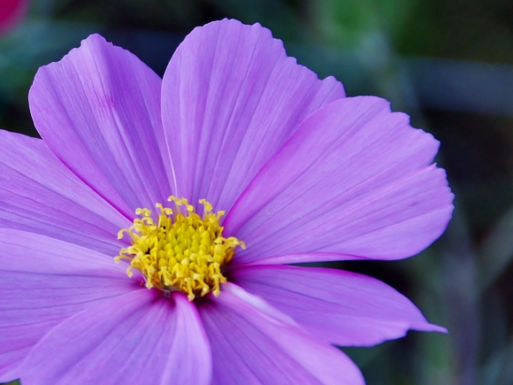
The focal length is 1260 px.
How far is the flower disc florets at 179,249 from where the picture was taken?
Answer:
approx. 17.2 cm
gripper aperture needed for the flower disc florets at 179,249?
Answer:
approx. 1.6 cm
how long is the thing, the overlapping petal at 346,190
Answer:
approx. 2.8 cm
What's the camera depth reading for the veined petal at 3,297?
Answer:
approx. 16.0 cm
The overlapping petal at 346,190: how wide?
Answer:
approx. 2.0 cm
